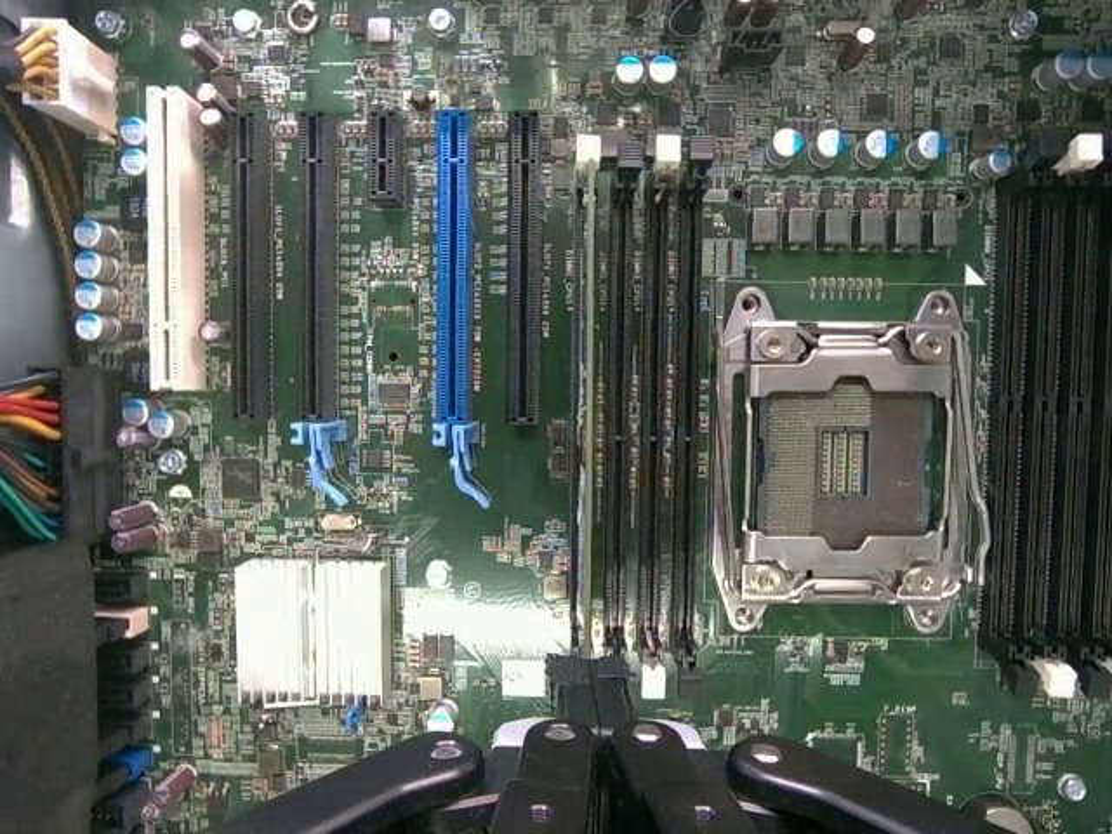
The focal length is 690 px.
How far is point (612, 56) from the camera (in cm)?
20.3
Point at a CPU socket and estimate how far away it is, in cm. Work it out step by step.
Pixel: (847, 490)
Opposite edges: (849, 602), (854, 324)
Apparent size = √((854 − 849)² + (602 − 324)²) = 278 px
Real size ≈ 8.3 cm
Depth = focal length × real size ÷ apparent size = 690 × 8.3 ÷ 278 = 20.6 cm
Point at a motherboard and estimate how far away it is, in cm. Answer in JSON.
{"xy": [657, 334], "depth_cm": 20.5}
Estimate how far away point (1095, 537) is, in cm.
20.4
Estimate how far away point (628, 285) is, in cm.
20.3
